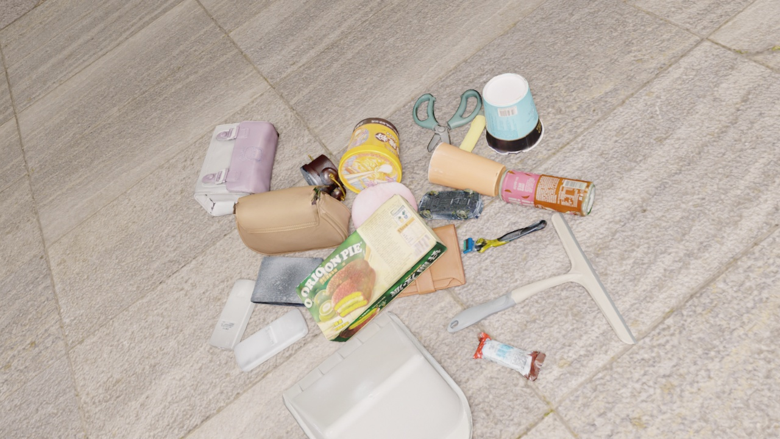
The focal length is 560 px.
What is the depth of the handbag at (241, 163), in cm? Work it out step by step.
Opposite edges: (232, 123), (232, 213)
Real size parallel to the image plane ≈ 19.4 cm
Apparent size = 213 − 123 = 90 px
Depth = focal length × real size ÷ apparent size = 560 × 19.4 ÷ 90 = 120.7 cm
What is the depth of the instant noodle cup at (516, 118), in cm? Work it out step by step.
Opposite edges: (511, 72), (511, 153)
Real size parallel to the image plane ≈ 14.6 cm
Apparent size = 153 − 72 = 81 px
Depth = focal length × real size ÷ apparent size = 560 × 14.6 ÷ 81 = 100.9 cm
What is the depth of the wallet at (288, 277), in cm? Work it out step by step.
Opposite edges: (251, 300), (323, 259)
Real size parallel to the image plane ≈ 15.1 cm
Apparent size = √((323 − 251)² + (300 − 259)²) = 83 px
Depth = focal length × real size ÷ apparent size = 560 × 15.1 ÷ 83 = 101.9 cm
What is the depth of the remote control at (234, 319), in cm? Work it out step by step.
Opposite edges: (250, 279), (221, 349)
Real size parallel to the image plane ≈ 13.8 cm
Apparent size = √((250 − 221)² + (349 − 279)²) = 76 px
Depth = focal length × real size ÷ apparent size = 560 × 13.8 ÷ 76 = 101.7 cm
